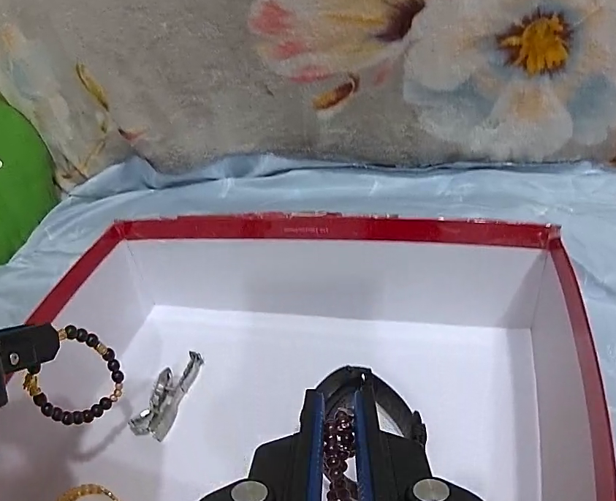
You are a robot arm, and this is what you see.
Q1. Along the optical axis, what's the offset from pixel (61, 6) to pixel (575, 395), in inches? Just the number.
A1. -8.6

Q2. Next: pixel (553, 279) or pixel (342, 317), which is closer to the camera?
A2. pixel (553, 279)

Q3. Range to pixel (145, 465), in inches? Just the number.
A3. 10.1

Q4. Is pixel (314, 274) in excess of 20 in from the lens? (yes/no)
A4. No

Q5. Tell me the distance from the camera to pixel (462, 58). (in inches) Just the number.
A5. 14.3

